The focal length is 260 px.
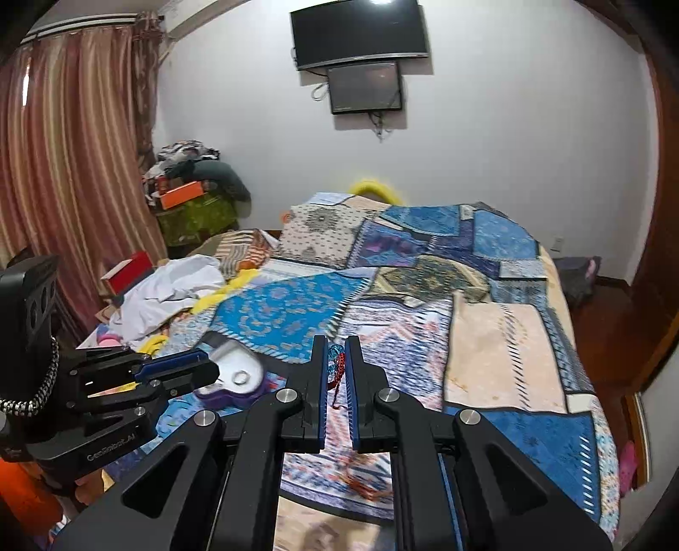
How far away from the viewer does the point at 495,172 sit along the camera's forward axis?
3.821 feet

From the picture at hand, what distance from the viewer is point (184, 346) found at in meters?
0.41

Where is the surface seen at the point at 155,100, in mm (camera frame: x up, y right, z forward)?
(1548, -1498, 1457)

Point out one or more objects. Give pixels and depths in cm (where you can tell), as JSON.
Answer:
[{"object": "curtain", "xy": [64, 168]}, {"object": "orange box", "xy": [183, 193], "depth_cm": 137.2}]

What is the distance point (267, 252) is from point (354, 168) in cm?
75.7

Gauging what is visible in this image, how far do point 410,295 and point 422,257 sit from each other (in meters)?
0.14

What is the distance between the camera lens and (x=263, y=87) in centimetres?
129.4

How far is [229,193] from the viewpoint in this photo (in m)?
1.66

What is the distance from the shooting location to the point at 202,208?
1510 mm

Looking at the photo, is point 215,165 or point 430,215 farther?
point 215,165

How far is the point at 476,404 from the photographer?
217 mm

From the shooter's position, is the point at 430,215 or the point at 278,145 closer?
the point at 430,215

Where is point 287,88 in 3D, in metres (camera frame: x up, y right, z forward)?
(1.170, -0.262, 1.269)

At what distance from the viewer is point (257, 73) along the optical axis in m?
1.25

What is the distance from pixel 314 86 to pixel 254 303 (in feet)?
4.63

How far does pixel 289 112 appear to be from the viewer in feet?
4.46

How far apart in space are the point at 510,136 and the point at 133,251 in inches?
98.02

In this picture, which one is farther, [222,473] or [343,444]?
[343,444]
